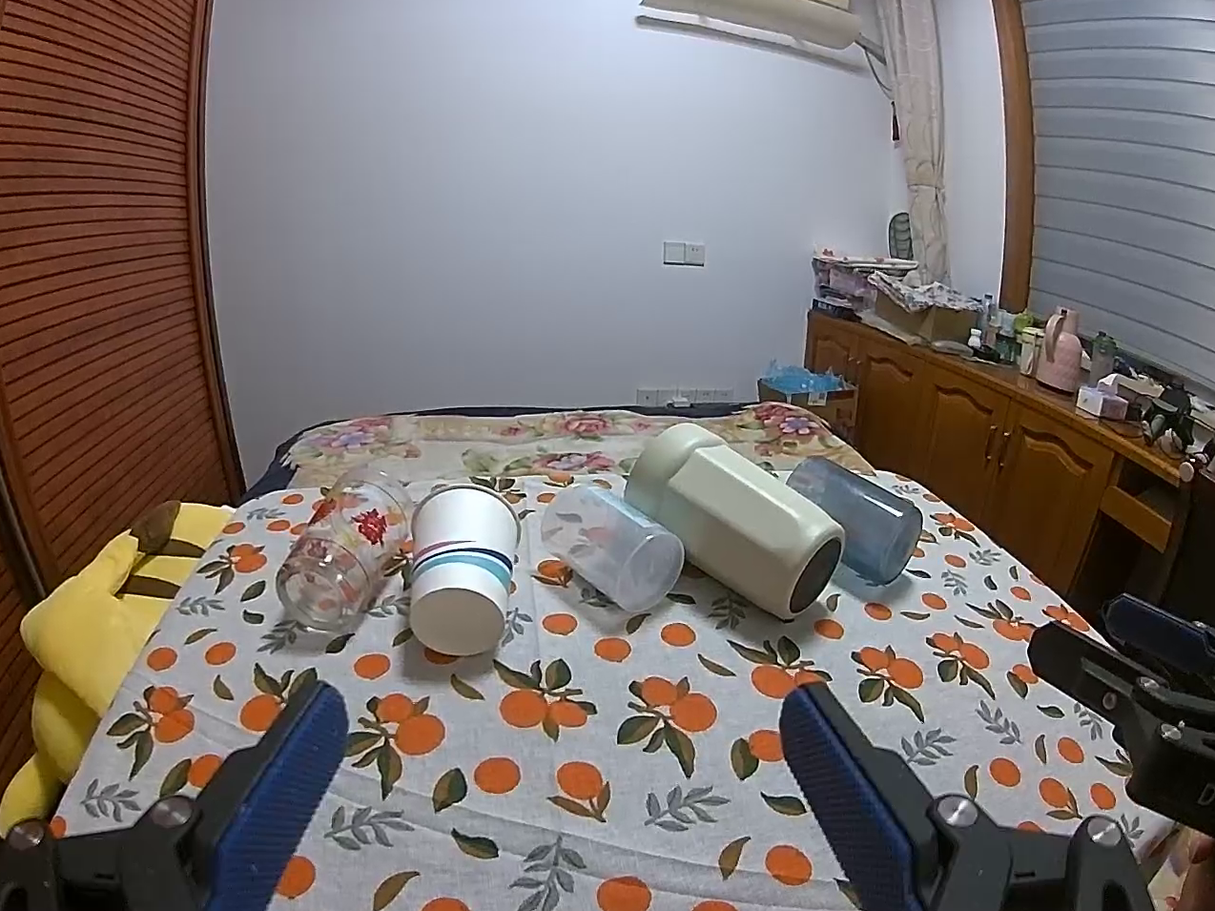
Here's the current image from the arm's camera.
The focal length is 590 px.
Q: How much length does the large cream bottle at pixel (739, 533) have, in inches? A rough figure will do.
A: 6 inches
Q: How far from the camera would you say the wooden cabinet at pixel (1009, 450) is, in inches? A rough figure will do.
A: 51 inches
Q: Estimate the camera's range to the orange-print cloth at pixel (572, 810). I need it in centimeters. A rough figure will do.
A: 23 centimeters
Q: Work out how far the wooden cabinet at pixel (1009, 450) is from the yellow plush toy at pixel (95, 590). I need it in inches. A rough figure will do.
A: 76 inches
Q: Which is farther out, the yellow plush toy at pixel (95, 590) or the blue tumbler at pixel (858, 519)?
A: the yellow plush toy
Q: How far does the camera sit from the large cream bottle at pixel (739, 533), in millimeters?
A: 338 millimeters
